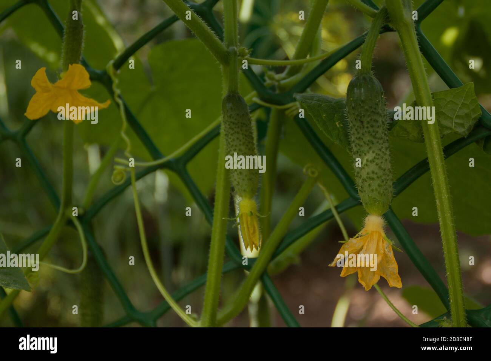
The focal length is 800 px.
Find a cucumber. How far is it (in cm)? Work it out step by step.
Position in the image: (369, 142)
Opposite edges: (362, 74), (377, 215)
Apparent size = sqrt((377 - 362)^2 + (215 - 74)^2) = 142 px
Real size: about 5.5 cm
Distance = focal length * real size / apparent size = 800 * 5.5 / 142 = 31.0 cm
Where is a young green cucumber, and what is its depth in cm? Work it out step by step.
Position in the image: (242, 176)
Opposite edges: (233, 92), (252, 250)
Apparent size = sqrt((252 - 233)^2 + (250 - 92)^2) = 159 px
Real size: about 6.5 cm
Distance = focal length * real size / apparent size = 800 * 6.5 / 159 = 32.7 cm
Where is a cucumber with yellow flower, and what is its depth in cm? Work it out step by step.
Position in the image: (371, 173)
Opposite edges: (371, 287), (378, 11)
Apparent size = sqrt((378 - 371)^2 + (287 - 11)^2) = 276 px
Real size: about 10.7 cm
Distance = focal length * real size / apparent size = 800 * 10.7 / 276 = 31.0 cm
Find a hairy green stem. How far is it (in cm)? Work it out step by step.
Position in the image: (266, 254)
Opposite edges: (222, 323), (314, 176)
Apparent size = sqrt((314 - 222)^2 + (323 - 176)^2) = 173 px
Real size: about 8.2 cm
Distance = focal length * real size / apparent size = 800 * 8.2 / 173 = 37.9 cm
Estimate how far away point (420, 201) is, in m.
0.411
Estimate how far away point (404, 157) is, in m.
0.392
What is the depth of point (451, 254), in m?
0.310
